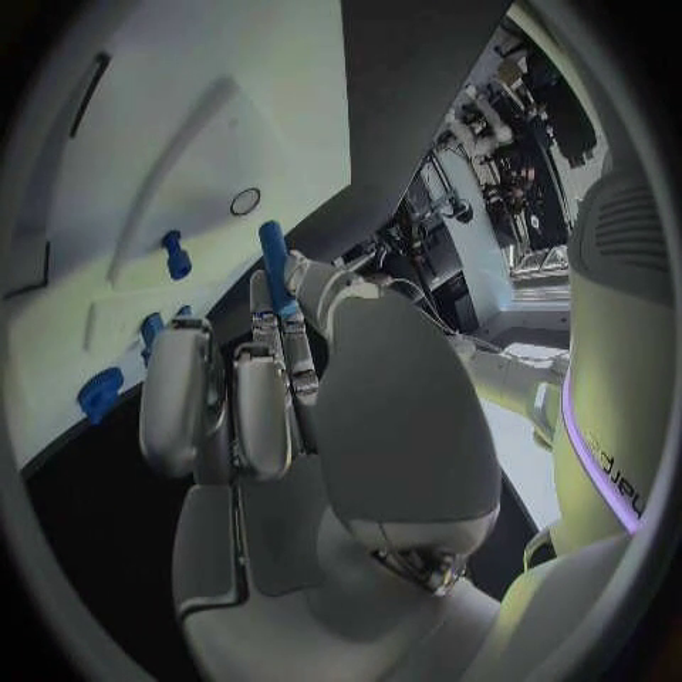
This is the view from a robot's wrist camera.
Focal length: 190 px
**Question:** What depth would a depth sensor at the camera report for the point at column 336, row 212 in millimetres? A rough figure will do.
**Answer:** 247 millimeters.

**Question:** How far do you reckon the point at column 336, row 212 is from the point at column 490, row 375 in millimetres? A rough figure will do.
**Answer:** 415 millimeters.

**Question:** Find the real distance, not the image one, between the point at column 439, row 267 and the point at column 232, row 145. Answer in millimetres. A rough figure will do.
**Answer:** 1498 millimeters.

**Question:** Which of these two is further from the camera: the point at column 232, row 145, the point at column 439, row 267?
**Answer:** The point at column 439, row 267.

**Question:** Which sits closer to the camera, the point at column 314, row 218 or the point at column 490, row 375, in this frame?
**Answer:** The point at column 314, row 218.

